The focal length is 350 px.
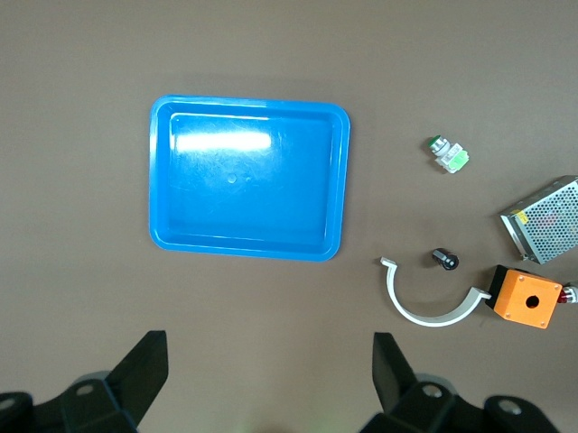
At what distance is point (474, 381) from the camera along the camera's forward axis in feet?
2.13

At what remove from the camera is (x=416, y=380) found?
117 mm

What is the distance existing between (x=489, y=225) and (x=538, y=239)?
0.246 feet

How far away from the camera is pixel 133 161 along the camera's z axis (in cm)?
62.3

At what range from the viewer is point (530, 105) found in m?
0.57

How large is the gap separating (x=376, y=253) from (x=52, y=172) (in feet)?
1.99

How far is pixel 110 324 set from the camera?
2.202 feet

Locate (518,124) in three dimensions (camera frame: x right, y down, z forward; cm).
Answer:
(38.0, -16.0, 58.1)

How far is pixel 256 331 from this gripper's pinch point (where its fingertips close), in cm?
51.8

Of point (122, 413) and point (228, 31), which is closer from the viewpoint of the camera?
point (122, 413)

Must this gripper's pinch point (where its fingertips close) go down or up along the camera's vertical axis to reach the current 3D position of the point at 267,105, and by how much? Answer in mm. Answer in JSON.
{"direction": "up", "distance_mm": 250}

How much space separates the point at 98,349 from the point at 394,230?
2.001 feet

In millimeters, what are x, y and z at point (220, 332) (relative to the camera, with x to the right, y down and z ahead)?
(-135, 213, 662)

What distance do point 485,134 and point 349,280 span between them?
1.121 feet

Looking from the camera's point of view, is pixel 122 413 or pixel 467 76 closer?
pixel 122 413

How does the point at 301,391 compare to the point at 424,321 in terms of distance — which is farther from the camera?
the point at 301,391

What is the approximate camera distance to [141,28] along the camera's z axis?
58.9cm

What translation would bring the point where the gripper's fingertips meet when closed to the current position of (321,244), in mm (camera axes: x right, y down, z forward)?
(62, -19, 456)

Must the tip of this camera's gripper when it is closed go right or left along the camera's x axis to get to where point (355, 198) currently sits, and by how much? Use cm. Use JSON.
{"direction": "right", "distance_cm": 12.1}

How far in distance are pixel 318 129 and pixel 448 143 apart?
0.21 metres

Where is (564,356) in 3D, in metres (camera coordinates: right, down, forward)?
(0.498, 0.250, 0.635)

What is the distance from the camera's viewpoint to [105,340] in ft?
2.22

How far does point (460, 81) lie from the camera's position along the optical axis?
0.58 meters

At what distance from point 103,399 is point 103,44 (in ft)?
2.19

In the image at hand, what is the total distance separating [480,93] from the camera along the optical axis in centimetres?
57.6
